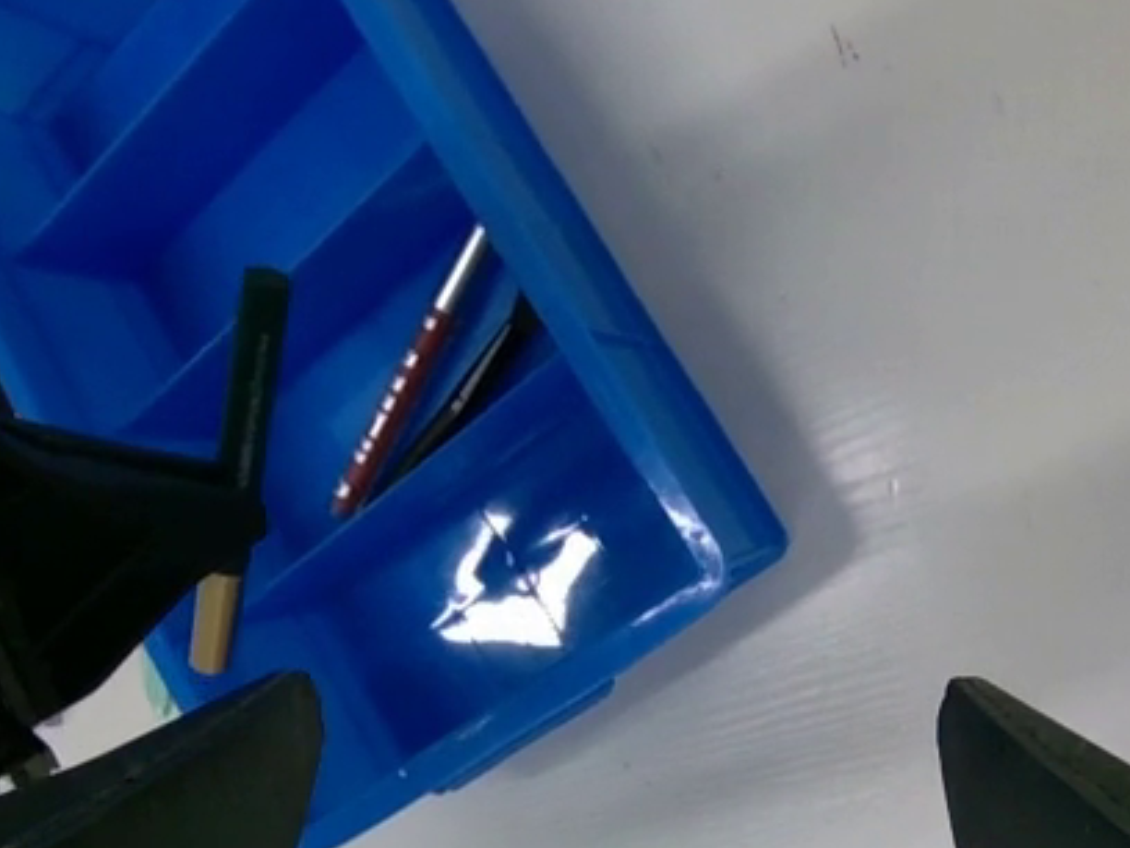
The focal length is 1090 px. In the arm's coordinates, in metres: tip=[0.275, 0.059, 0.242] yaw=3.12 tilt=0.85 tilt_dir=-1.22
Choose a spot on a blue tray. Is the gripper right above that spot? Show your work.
Blue tray: pixel (103, 214)
Spot straight below the gripper: (920, 557)
Error right in the image ≈ -0.301 m
Error up in the image ≈ 0.126 m
Image right, in the arm's axes = (cos(yaw), sin(yaw)) = (cos(3.12), sin(3.12)) = (-1.000, 0.022)
Image up, in the arm's axes = (-sin(yaw), cos(yaw)) = (-0.022, -1.000)
Move = error right * image right + error up * image up = -0.301 * (-1.000, 0.022) + 0.126 * (-0.022, -1.000) = (0.298, -0.133) m
Target = tip + move = (0.275, 0.059) + (0.298, -0.133) = (0.573, -0.074) m
Length of the move = sqrt(0.298^2 + (-0.133)^2) = 0.326 m
Lined up (within 0.02 m)? 0.326 >= 0.02, so no
